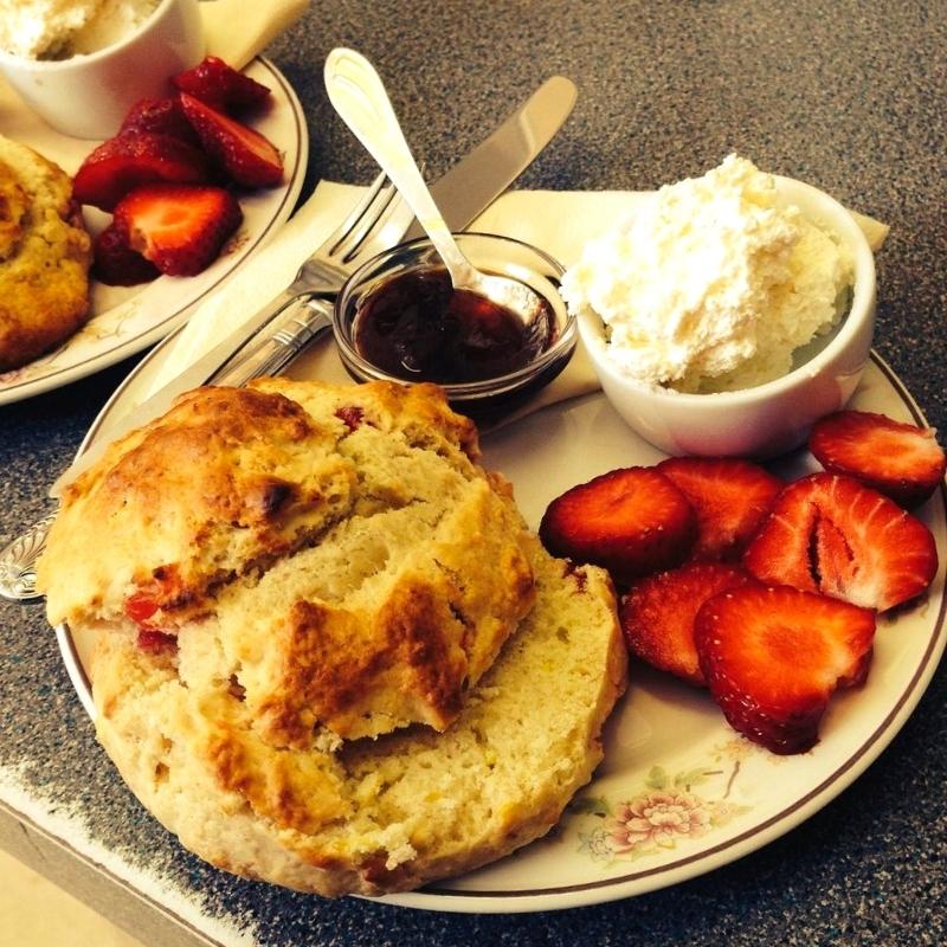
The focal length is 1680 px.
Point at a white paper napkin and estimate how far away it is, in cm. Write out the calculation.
Pixel: (503, 217)
Endpoints: (195, 311), (876, 223)
Size in pixels = √((876 − 195)² + (311 − 223)²) = 687 px
Actual size ≈ 18.1 cm
Distance = focal length × actual size ÷ size in pixels = 1680 × 18.1 ÷ 687 = 44.3 cm
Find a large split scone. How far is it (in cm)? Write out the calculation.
Pixel: (333, 635)
Endpoints: (87, 474), (569, 796)
Size in pixels = √((569 − 87)² + (796 − 474)²) = 580 px
Actual size ≈ 11.8 cm
Distance = focal length × actual size ÷ size in pixels = 1680 × 11.8 ÷ 580 = 34.2 cm
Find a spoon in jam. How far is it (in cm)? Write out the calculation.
Pixel: (410, 182)
Endpoints: (327, 57), (549, 341)
Size in pixels = √((549 − 327)² + (341 − 57)²) = 360 px
Actual size ≈ 9.6 cm
Distance = focal length × actual size ÷ size in pixels = 1680 × 9.6 ÷ 360 = 44.8 cm
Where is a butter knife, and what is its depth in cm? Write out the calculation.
Pixel: (455, 207)
Endpoints: (50, 491), (575, 94)
Size in pixels = √((575 − 50)² + (491 − 94)²) = 658 px
Actual size ≈ 17.8 cm
Distance = focal length × actual size ÷ size in pixels = 1680 × 17.8 ÷ 658 = 45.4 cm
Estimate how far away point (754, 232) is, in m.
0.368
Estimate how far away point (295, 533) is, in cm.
34.6
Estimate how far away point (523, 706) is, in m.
0.345
